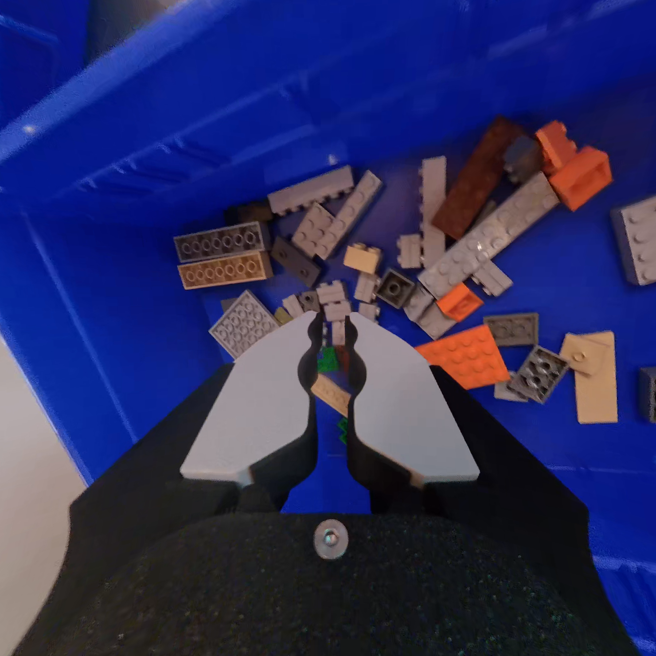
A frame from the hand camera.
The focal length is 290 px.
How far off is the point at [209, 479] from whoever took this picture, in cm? Roughly 6.2 cm from the viewpoint.
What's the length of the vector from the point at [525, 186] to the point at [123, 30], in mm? About 231 mm.
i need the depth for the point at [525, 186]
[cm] Close to 12.3 cm.
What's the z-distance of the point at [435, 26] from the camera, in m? About 0.073 m from the camera.
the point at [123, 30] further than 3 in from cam yep
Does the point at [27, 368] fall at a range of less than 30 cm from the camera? yep
